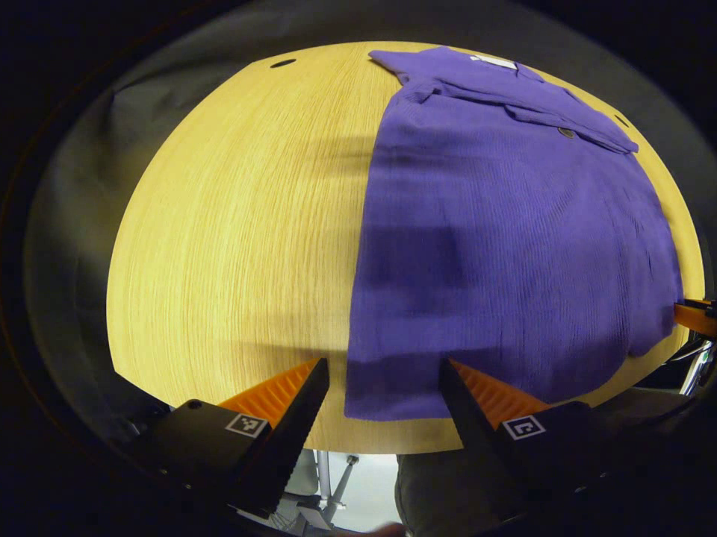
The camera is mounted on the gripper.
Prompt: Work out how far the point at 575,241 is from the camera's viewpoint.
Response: 131 mm

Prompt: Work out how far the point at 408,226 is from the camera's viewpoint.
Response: 156 mm

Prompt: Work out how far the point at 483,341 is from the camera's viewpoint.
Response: 129 mm

